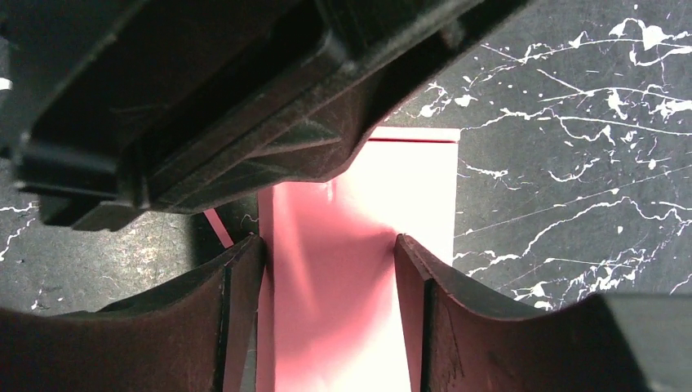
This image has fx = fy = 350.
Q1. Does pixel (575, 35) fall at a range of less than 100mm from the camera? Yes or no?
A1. No.

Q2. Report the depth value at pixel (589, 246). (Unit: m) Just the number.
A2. 0.223

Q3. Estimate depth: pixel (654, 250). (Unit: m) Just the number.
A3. 0.243

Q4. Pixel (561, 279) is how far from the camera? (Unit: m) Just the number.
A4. 0.219

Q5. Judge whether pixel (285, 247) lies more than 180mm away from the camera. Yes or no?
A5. No.

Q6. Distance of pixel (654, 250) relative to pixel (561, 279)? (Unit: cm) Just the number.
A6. 8.4

